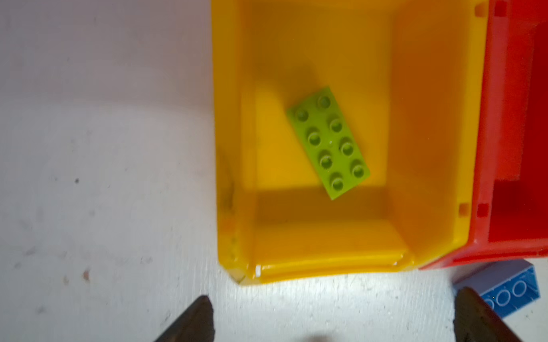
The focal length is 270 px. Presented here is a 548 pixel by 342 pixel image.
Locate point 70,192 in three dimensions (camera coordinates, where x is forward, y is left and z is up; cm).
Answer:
(19.7, 12.7, -1.2)

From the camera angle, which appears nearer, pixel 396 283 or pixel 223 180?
pixel 223 180

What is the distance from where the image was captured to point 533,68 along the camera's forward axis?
179 mm

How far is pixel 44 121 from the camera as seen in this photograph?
0.623ft

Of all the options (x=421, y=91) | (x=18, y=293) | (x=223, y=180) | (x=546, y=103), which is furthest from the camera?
(x=18, y=293)

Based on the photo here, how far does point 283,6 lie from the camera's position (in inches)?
6.64

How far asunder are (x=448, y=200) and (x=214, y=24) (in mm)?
131

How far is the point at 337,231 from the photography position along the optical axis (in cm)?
18.6

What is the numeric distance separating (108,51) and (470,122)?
211mm

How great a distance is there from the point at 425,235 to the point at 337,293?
3.75 inches

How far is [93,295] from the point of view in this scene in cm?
21.0

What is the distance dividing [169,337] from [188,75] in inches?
5.85

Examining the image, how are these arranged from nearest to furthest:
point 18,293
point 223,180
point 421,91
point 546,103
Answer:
point 223,180, point 421,91, point 546,103, point 18,293

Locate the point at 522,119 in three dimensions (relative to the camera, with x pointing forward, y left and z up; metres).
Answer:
(0.187, -0.204, 0.039)

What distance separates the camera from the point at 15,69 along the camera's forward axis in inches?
7.27

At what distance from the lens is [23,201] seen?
0.650ft

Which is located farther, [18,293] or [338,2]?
[18,293]

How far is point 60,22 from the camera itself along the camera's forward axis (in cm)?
18.0

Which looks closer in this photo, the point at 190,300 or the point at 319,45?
the point at 319,45

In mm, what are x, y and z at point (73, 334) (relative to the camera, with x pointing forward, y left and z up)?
(214, 133, -104)

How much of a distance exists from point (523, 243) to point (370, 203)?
108 mm

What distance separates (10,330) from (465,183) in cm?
29.4

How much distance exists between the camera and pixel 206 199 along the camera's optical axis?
199 millimetres
